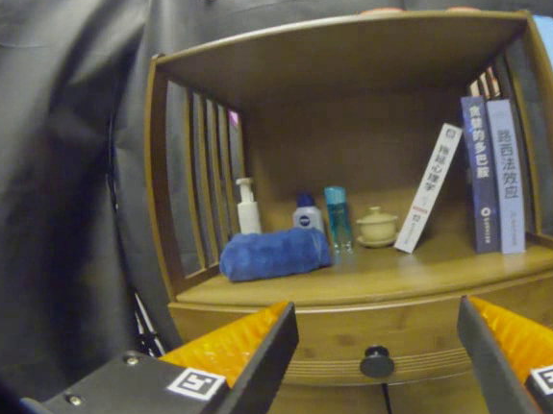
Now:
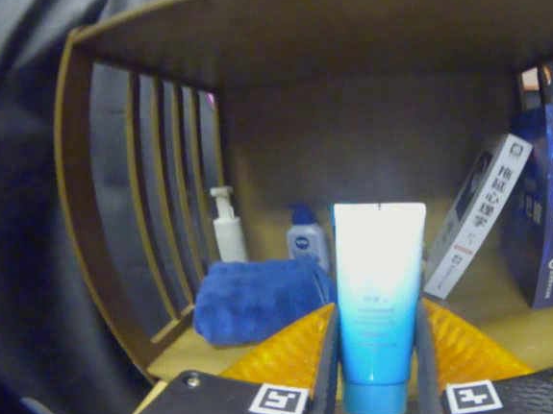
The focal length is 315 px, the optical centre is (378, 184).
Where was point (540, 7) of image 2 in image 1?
[449, 33]
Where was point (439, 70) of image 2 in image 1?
[402, 88]
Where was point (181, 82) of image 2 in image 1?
[217, 103]
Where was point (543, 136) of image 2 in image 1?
[463, 120]
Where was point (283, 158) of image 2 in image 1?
[290, 158]
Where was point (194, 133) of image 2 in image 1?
[225, 139]
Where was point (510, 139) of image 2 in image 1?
[445, 127]
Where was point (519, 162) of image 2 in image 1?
[454, 142]
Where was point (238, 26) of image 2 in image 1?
[258, 62]
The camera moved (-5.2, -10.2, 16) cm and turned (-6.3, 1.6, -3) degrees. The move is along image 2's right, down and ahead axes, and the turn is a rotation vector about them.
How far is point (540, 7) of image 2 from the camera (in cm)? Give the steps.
In image 1: (449, 33)
Lens distortion: too large to triangulate
Depth: about 24.1 cm
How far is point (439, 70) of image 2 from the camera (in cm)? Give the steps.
In image 1: (402, 88)
Lens distortion: too large to triangulate
Depth: about 50.3 cm
